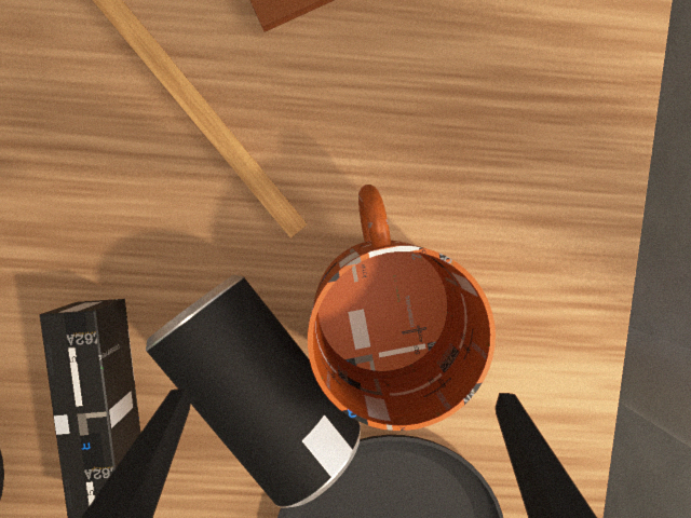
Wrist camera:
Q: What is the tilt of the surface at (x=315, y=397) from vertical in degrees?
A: 32
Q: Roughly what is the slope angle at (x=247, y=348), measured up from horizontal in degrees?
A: 35
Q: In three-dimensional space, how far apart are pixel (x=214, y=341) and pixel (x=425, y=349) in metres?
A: 0.137
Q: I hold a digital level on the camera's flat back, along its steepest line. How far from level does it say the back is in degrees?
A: 6
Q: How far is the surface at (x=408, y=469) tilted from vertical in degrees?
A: 90
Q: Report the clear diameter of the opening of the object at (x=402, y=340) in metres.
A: 0.086
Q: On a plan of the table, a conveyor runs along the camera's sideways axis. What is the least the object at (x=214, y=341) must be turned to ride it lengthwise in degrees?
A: 53
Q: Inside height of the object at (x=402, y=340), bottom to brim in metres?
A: 0.073
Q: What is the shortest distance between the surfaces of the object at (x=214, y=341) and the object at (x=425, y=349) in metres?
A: 0.008
